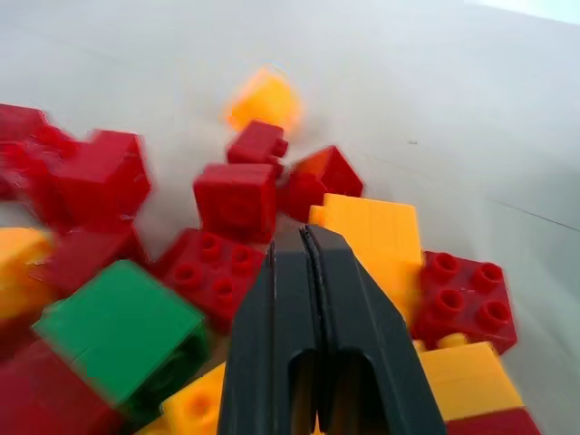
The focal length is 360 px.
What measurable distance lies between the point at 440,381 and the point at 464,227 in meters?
0.10

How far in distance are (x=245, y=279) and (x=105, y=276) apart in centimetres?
4.3

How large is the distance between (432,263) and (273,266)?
0.07m

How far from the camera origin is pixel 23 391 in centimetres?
8.7

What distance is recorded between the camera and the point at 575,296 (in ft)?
0.49

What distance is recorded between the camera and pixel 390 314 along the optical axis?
0.208 ft

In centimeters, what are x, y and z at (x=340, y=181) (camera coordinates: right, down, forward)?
(2.5, -1.6, 16.1)

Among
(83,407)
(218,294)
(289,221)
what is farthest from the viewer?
(289,221)

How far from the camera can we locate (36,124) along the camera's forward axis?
0.15m

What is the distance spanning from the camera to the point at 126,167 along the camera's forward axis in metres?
0.14

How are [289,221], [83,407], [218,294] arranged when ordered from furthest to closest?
[289,221] → [218,294] → [83,407]

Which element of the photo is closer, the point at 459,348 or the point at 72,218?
the point at 459,348

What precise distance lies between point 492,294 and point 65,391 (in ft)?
0.42

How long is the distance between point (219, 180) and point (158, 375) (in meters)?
0.07

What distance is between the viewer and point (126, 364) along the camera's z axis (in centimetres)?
9.0

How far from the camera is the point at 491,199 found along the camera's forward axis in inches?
7.27

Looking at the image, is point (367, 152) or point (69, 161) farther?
point (367, 152)

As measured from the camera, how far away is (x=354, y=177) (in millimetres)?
167

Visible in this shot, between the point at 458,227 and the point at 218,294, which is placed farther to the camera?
the point at 458,227

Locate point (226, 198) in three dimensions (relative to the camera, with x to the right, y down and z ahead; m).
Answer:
(-0.023, -0.007, 0.138)

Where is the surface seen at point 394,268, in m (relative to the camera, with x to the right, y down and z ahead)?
(0.036, 0.017, 0.118)

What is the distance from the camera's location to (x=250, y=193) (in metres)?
0.14

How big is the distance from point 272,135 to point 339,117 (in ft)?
0.23
